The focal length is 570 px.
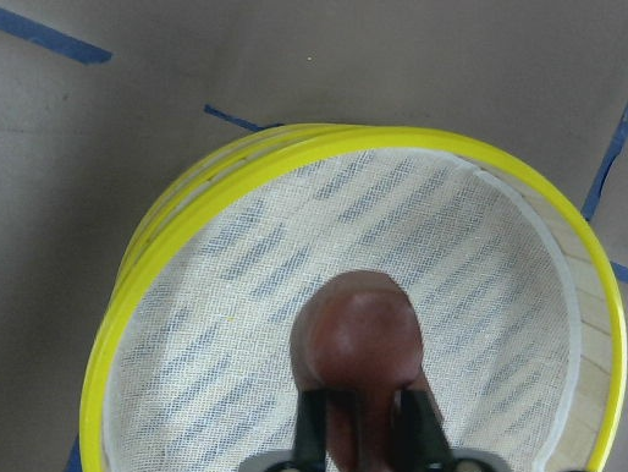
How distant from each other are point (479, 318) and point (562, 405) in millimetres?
56

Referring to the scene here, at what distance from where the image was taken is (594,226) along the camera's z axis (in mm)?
370

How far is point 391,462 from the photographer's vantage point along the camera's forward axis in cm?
15.6

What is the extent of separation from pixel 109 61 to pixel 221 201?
135 millimetres

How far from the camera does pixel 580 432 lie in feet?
0.844

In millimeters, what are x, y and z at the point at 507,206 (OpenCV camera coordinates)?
(85, -13, 246)

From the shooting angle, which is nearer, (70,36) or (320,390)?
(320,390)

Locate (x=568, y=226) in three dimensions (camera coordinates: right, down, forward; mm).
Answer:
(107, -4, 235)

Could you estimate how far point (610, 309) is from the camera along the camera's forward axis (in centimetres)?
24.1

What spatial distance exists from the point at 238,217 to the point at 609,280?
158 mm

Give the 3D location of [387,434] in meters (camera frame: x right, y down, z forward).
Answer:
(0.021, 0.056, 0.160)

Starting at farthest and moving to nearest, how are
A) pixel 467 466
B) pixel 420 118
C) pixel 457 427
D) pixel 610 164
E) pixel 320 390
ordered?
pixel 610 164
pixel 420 118
pixel 457 427
pixel 320 390
pixel 467 466

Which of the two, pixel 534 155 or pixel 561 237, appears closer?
pixel 561 237

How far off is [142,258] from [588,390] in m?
0.204

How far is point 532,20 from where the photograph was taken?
33.1cm

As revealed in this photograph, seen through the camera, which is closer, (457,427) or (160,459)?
(160,459)

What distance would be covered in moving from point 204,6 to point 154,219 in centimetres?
11.6

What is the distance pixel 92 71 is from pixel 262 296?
0.146 m

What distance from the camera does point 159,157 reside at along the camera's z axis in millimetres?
299

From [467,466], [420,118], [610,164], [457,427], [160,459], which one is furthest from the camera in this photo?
[610,164]

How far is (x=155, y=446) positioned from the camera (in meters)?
0.233

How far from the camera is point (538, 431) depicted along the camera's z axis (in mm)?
271

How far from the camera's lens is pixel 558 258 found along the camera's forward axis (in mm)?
251
